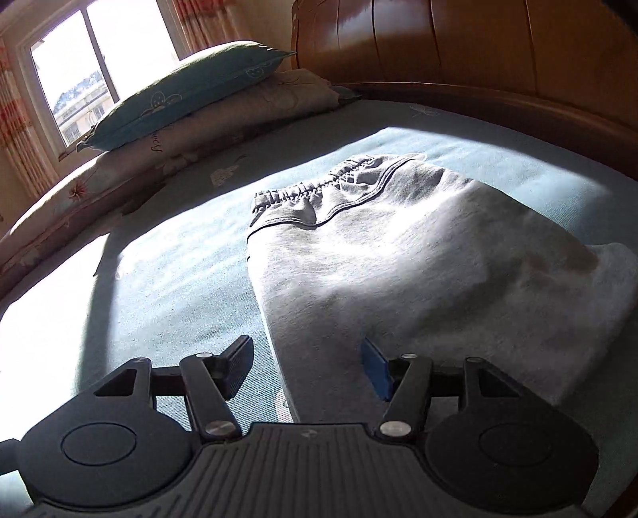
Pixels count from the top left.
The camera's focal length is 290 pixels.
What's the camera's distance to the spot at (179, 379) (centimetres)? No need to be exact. About 8 centimetres.
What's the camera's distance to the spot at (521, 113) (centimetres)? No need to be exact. About 38 centimetres.
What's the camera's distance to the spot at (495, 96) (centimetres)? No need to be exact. About 41 centimetres.
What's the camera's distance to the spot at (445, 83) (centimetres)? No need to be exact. About 53 centimetres.
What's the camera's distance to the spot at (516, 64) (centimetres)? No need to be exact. About 33 centimetres.
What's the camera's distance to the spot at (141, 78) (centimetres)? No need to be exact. About 188 centimetres.
